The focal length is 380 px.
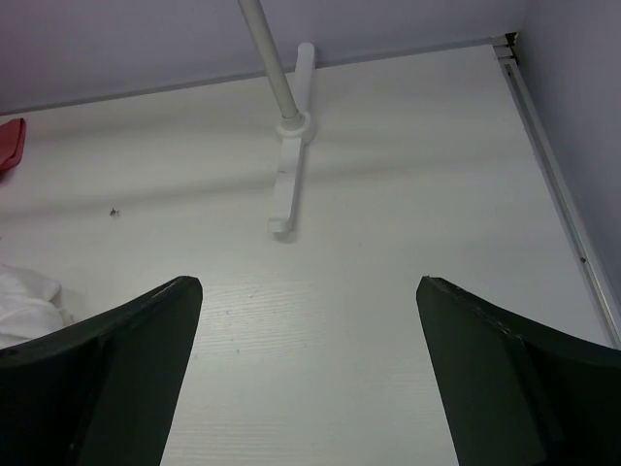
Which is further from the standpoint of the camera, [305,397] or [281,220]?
[281,220]

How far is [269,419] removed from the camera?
411 mm

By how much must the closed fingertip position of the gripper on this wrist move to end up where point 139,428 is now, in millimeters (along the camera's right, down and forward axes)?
(-44, 31, -50)

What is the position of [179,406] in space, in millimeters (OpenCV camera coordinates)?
(-145, 199, 432)

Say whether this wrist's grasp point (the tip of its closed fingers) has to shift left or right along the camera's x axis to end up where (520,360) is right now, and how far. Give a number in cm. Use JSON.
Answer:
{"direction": "right", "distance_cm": 4.3}

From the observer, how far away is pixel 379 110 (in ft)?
1.953

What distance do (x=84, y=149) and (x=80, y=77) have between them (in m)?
0.162

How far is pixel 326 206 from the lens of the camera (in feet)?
1.732

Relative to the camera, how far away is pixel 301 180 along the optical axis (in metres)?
0.554

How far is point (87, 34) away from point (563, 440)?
0.800 m

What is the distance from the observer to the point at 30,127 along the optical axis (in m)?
0.718

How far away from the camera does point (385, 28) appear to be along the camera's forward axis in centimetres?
63.9

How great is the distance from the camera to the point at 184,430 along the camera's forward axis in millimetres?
419

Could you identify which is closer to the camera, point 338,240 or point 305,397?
point 305,397

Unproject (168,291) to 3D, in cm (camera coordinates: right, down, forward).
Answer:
(-4.4, 1.9, 12.2)

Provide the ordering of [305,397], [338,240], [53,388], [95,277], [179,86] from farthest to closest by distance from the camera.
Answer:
[179,86], [95,277], [338,240], [305,397], [53,388]

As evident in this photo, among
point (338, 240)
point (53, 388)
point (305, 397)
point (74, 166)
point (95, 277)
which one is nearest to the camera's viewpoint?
point (53, 388)

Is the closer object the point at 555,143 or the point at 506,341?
the point at 506,341

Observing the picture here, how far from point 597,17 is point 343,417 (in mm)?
541

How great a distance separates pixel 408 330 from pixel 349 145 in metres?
0.283

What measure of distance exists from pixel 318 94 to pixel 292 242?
0.895 feet

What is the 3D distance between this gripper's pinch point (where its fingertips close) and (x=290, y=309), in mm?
326

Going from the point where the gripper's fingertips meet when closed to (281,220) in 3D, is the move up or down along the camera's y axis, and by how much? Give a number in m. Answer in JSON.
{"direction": "up", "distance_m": 0.035}

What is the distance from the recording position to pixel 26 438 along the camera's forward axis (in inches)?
2.46

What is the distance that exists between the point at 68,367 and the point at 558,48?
666mm

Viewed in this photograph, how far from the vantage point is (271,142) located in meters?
0.600

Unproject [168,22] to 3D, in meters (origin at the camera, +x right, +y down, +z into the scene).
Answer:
(-0.228, -0.343, 0.623)
